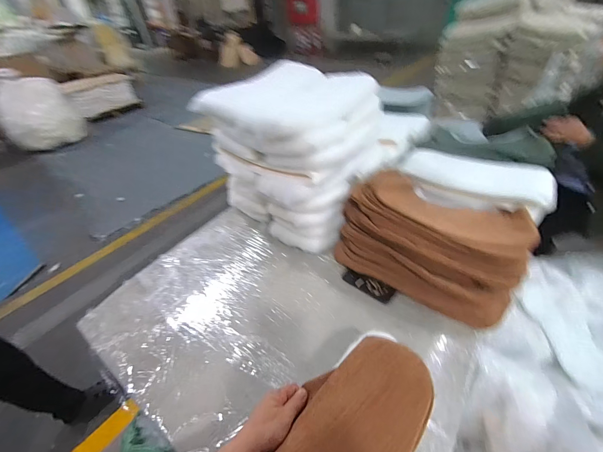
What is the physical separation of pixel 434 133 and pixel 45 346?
2.271 meters

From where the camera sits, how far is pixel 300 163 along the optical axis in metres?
0.804

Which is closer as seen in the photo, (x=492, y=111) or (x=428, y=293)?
(x=428, y=293)

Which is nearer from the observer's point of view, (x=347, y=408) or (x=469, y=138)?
(x=347, y=408)

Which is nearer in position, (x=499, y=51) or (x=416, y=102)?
(x=416, y=102)

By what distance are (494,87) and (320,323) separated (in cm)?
248.8

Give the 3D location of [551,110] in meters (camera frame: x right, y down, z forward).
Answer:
(1.037, -0.478, 1.176)

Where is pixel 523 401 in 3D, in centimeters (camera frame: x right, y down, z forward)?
(69.9, 55.2, 89.3)

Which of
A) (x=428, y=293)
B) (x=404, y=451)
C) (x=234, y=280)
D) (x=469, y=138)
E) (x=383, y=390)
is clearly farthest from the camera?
(x=469, y=138)

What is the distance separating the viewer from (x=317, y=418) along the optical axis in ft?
1.298

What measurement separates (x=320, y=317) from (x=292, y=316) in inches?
3.17

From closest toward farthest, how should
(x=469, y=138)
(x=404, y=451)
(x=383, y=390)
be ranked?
1. (x=404, y=451)
2. (x=383, y=390)
3. (x=469, y=138)

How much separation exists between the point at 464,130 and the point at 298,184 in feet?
3.656

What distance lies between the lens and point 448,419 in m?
0.612

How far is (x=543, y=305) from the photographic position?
126.1cm

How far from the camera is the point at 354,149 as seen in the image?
0.895 meters

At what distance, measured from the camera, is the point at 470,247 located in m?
0.730

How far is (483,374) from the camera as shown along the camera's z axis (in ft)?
3.024

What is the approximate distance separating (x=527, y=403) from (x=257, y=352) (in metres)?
0.870

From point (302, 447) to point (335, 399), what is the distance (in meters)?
0.072

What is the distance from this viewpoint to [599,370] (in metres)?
1.075

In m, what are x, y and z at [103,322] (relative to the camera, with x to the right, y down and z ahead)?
(-0.594, 0.288, 0.849)

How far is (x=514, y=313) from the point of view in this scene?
1071 millimetres
